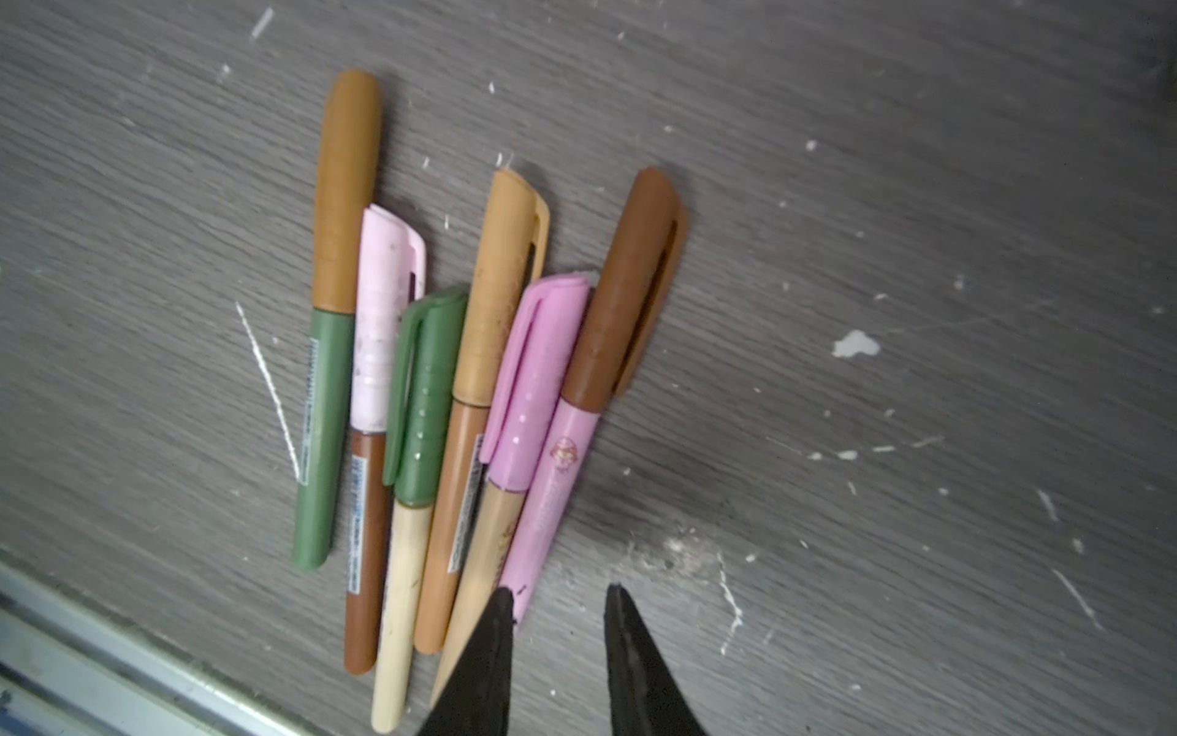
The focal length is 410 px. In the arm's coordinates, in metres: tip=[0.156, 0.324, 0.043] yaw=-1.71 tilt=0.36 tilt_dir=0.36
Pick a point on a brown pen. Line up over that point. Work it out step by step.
Brown pen: at (517, 221)
Spot straight below the gripper: (579, 529)
Offset right in the image ~ -0.015 m
Offset up in the image ~ 0.084 m
Image right, in the arm's axes = (cos(yaw), sin(yaw)) = (cos(-1.71), sin(-1.71)) = (-0.139, -0.990)
Image up, in the arm's axes = (-sin(yaw), cos(yaw)) = (0.990, -0.139)
Move = offset right * image right + offset up * image up = -0.015 * (-0.139, -0.990) + 0.084 * (0.990, -0.139) = (0.085, 0.003) m
Goal = tip + move = (0.156, 0.324) + (0.085, 0.003) = (0.241, 0.327) m
Distance to move = sqrt(0.085**2 + 0.003**2) = 0.085 m
Lined up already (within 0.02 m)? 0.085 >= 0.02, so no
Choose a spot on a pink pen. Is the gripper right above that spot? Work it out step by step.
Pink pen: at (390, 284)
Spot straight below the gripper: (579, 529)
Offset right in the image ~ -0.051 m
Offset up in the image ~ 0.069 m
Image right, in the arm's axes = (cos(yaw), sin(yaw)) = (cos(-1.71), sin(-1.71)) = (-0.139, -0.990)
Image up, in the arm's axes = (-sin(yaw), cos(yaw)) = (0.990, -0.139)
Move = offset right * image right + offset up * image up = -0.051 * (-0.139, -0.990) + 0.069 * (0.990, -0.139) = (0.075, 0.041) m
Goal = tip + move = (0.156, 0.324) + (0.075, 0.041) = (0.231, 0.365) m
Distance to move = sqrt(0.075**2 + 0.041**2) = 0.085 m
Lined up (within 0.02 m)? 0.085 >= 0.02, so no
